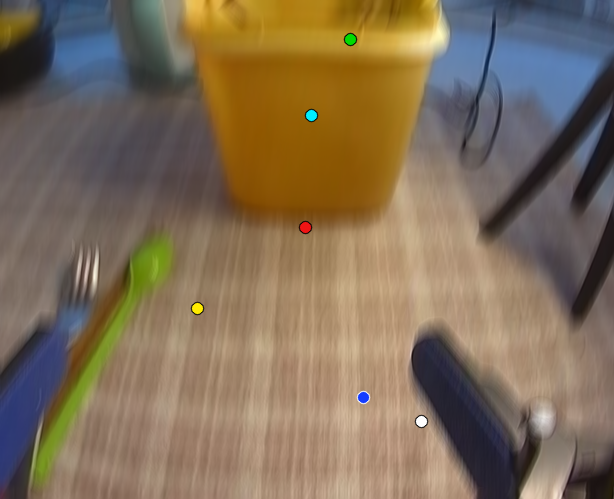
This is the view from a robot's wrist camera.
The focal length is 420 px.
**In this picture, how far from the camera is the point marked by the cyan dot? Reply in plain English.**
The depth is 8.2 in.

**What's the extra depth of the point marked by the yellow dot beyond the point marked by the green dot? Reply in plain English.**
2.7 in.

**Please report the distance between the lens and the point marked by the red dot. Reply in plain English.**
Approximately 11.0 in.

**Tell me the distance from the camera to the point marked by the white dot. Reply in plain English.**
Close to 8.0 in.

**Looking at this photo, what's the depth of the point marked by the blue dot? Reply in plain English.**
It's about 8.3 in away.

